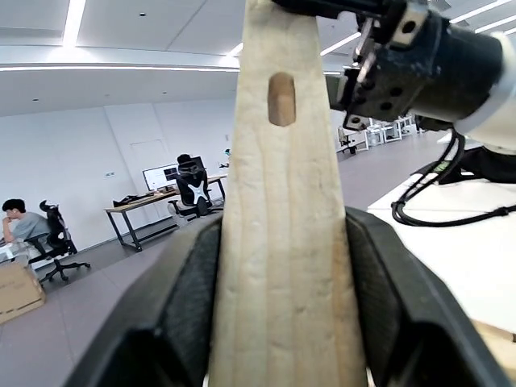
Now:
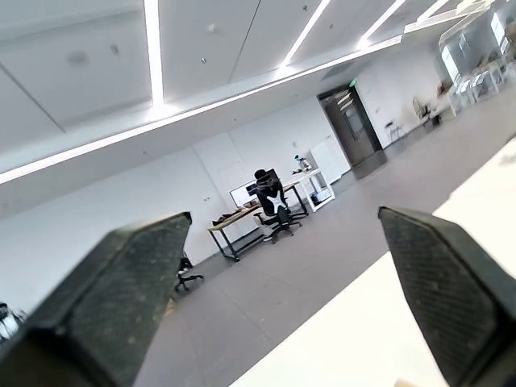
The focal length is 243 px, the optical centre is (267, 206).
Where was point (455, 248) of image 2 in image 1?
on the gripper
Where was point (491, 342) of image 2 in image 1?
on the gripper
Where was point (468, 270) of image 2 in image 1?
on the gripper
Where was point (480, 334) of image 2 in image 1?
on the gripper
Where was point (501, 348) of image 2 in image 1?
on the gripper
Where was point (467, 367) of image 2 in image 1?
on the gripper
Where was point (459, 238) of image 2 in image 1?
on the gripper
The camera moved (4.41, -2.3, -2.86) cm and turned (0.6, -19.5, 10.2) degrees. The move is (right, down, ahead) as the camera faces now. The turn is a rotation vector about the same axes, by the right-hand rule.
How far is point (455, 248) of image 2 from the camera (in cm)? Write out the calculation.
In image 1: it moves with the camera, so can't triangulate
Depth by eye ≈ 6.0 cm
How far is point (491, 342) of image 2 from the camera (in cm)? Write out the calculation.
In image 1: it moves with the camera, so can't triangulate
Depth by eye ≈ 4.8 cm
